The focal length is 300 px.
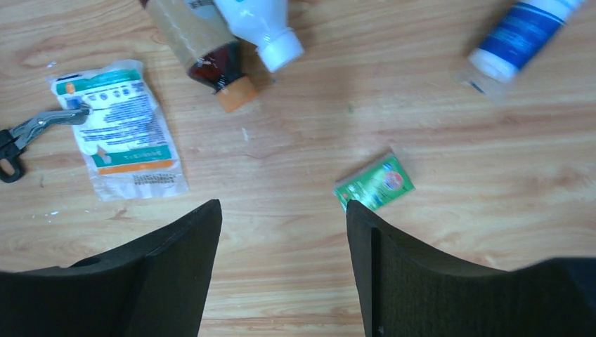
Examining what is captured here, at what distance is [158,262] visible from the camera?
3.03 inches

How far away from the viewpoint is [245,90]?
0.720 feet

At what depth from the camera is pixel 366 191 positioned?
0.246m

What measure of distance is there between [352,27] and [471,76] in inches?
3.80

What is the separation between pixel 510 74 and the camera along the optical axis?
19.9cm

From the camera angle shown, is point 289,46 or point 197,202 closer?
point 289,46

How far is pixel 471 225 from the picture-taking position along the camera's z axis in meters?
0.266

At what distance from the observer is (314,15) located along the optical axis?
8.94 inches

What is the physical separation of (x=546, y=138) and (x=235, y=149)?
0.832 ft

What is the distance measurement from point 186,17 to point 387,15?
0.467ft

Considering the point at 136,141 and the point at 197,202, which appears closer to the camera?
the point at 136,141

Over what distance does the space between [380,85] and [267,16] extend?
0.330ft

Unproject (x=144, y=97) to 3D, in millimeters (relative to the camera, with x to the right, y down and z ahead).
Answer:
(-125, -57, 249)

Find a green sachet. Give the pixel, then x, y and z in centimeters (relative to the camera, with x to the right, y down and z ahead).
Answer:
(374, 182), at (6.4, 1.2, 24.4)

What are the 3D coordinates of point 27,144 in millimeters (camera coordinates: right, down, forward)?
(-252, -21, 281)

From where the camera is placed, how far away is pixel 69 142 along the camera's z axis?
0.932 ft

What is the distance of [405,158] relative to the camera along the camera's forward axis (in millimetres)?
254

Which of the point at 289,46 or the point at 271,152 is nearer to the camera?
the point at 289,46
